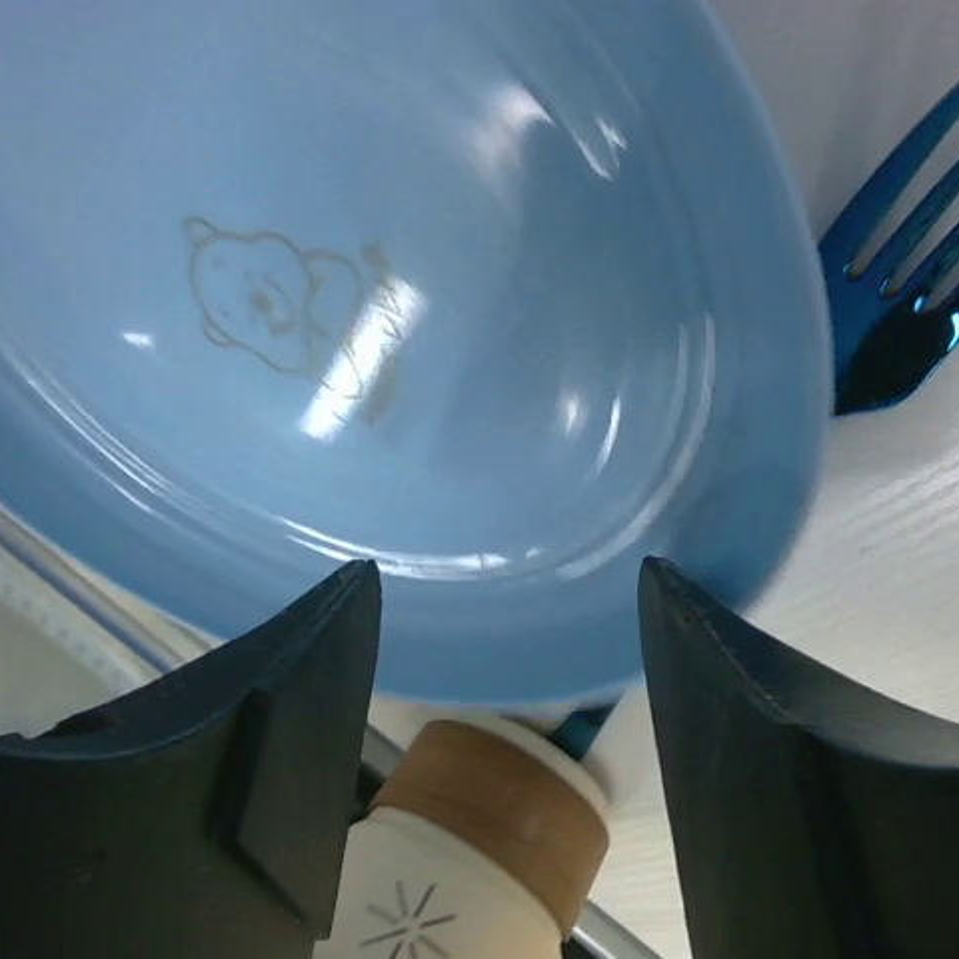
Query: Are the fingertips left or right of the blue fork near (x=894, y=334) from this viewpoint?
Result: left
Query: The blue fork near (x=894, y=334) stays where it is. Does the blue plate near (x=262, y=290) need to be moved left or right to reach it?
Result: right
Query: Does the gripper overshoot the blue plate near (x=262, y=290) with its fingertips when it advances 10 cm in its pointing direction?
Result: yes
